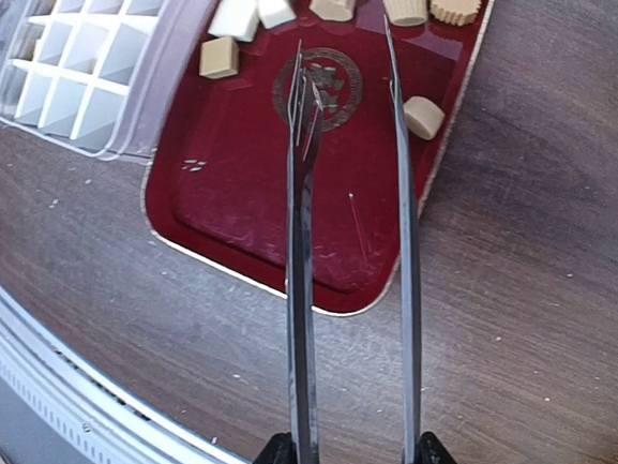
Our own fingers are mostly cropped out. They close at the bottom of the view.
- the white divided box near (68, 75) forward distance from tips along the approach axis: 14.7 centimeters.
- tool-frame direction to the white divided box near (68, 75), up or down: Up.
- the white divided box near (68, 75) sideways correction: 19.4 centimeters left.
